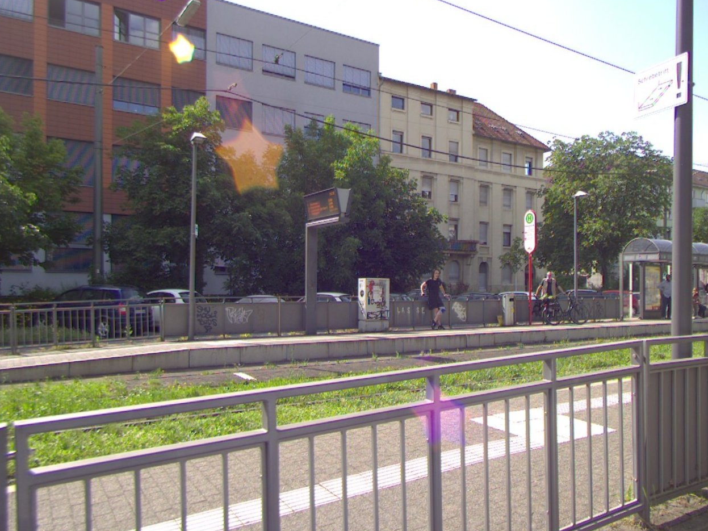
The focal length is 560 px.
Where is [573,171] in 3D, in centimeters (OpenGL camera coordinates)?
(1678, 692, -4252)

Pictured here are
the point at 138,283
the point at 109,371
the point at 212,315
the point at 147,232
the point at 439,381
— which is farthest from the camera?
the point at 138,283

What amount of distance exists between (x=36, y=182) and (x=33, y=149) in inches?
83.4

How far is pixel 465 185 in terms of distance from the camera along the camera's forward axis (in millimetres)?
51307

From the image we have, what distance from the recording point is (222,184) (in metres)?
23.5

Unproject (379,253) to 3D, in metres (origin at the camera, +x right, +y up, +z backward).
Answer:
(1.37, 0.61, -29.81)

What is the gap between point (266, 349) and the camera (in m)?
11.4

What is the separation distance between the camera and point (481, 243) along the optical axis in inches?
2085

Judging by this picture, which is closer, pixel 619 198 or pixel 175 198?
pixel 175 198

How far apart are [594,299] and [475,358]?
492 inches

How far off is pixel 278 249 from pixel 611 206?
87.0 ft

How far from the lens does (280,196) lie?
25.7 metres

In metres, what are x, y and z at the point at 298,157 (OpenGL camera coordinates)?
(-2.92, 5.52, -29.84)

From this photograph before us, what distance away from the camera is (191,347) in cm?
1062

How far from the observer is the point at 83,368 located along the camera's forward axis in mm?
9670

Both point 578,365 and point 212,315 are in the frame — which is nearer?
point 578,365

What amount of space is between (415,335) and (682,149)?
10.3 m

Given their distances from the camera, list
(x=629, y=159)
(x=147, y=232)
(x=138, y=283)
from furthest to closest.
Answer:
(x=629, y=159) > (x=138, y=283) > (x=147, y=232)

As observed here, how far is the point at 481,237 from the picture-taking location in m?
53.3

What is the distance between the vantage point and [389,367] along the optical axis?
9.90 meters

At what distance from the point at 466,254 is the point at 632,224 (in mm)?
14759

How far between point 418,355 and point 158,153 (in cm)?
1762
